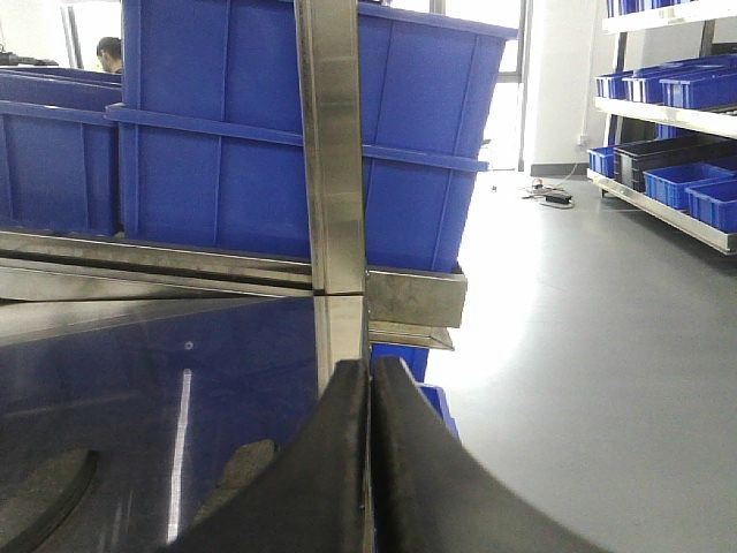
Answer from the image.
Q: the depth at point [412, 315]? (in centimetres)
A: 73.8 centimetres
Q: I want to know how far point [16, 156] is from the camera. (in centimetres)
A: 75.0 centimetres
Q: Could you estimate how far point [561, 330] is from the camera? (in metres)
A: 2.615 metres
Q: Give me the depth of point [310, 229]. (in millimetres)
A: 652 millimetres
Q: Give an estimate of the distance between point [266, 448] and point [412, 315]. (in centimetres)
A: 38.3 centimetres
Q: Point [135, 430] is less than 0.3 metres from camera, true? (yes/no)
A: no
